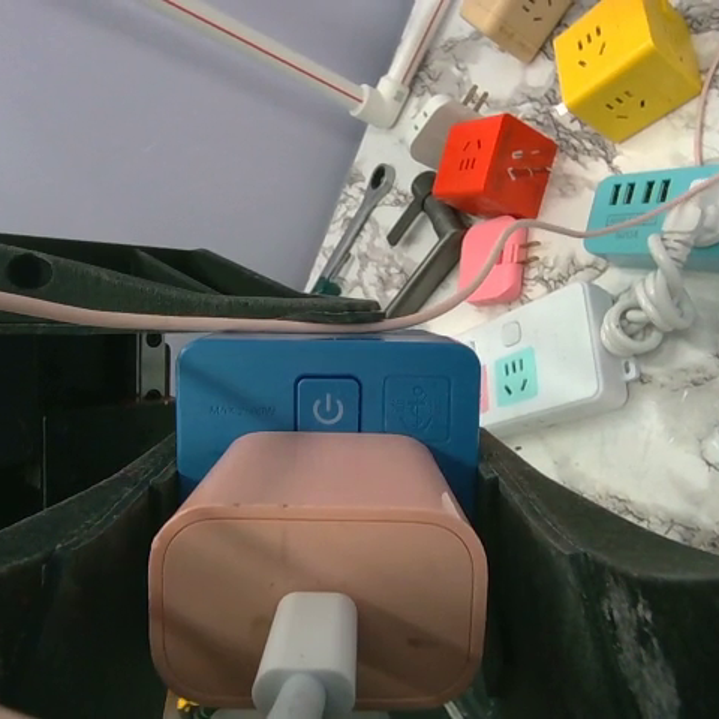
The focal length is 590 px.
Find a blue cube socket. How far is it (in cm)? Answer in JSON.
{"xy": [234, 390], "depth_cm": 11.2}
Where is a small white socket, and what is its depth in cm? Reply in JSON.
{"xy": [551, 367], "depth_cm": 36.7}
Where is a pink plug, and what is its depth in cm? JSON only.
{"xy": [319, 556], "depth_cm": 8.0}
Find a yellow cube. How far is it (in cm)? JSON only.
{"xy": [625, 62], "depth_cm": 33.2}
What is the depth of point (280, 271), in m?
0.77
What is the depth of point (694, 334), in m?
0.33
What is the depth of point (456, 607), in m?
0.08
